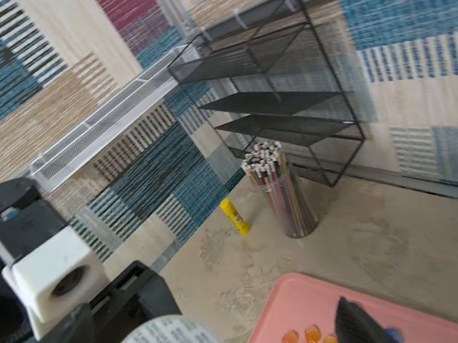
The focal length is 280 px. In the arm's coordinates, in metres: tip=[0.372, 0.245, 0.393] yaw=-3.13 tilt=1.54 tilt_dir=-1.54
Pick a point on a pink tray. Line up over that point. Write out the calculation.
Pink tray: at (303, 302)
Going straight down, the gripper lands: below the image
Offset right in the image ~ -0.046 m
Offset up in the image ~ 0.259 m
Image right, in the arm's axes = (cos(yaw), sin(yaw)) = (cos(-3.13), sin(-3.13)) = (-1.000, -0.012)
Image up, in the arm's axes = (-sin(yaw), cos(yaw)) = (0.012, -1.000)
Move = offset right * image right + offset up * image up = -0.046 * (-1.000, -0.012) + 0.259 * (0.012, -1.000) = (0.049, -0.258) m
Target = tip + move = (0.372, 0.245) + (0.049, -0.258) = (0.421, -0.013) m
Distance to move = sqrt(0.049**2 + (-0.258)**2) = 0.263 m
Lined up already (within 0.02 m)? 0.263 >= 0.02, so no
